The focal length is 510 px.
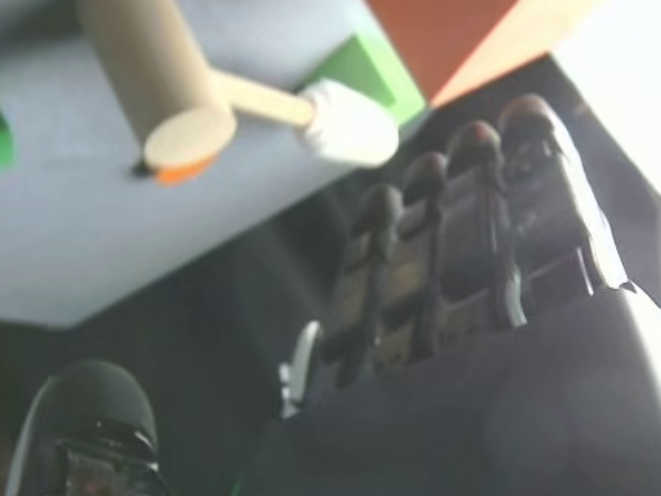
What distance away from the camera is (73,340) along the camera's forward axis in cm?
80.5

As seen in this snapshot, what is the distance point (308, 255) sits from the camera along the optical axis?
867 millimetres

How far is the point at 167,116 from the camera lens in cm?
20.2

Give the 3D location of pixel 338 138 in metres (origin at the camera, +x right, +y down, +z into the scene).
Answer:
(0.006, -0.070, 0.332)

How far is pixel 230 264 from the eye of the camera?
2.763 ft

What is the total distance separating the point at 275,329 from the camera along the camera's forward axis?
32.60 inches

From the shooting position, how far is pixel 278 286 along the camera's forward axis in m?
0.846

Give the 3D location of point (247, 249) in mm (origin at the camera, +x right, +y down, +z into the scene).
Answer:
(-134, 4, 853)

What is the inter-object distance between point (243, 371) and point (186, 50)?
0.656 meters

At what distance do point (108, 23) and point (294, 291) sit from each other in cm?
65.5

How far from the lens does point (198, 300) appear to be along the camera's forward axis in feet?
2.695

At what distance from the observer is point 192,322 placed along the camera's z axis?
813 mm

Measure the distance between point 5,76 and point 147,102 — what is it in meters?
0.086

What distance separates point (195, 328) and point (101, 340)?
139 millimetres

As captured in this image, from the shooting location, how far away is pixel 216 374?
79.9 centimetres

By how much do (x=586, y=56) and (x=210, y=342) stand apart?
25.63 inches

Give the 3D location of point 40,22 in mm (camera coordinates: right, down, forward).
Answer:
(-118, -92, 227)
